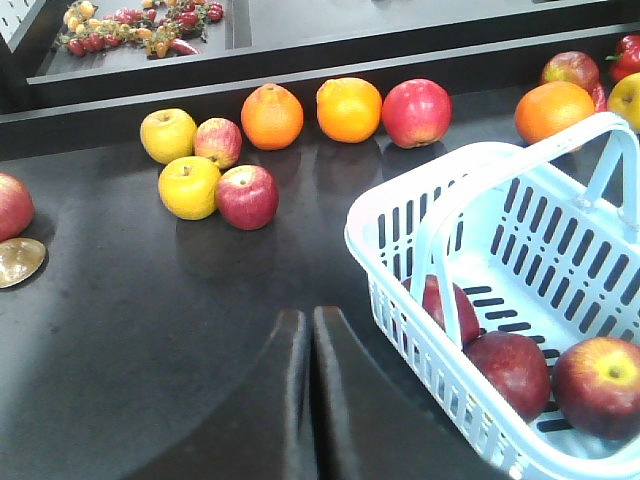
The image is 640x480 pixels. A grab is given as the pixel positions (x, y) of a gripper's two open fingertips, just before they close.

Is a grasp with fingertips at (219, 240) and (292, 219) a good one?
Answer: No

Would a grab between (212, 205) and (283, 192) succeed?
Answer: Yes

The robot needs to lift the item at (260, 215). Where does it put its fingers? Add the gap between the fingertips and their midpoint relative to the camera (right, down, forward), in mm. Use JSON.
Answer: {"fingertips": [[212, 209], [283, 192]], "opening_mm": 90, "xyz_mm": [-73, -20, 613]}

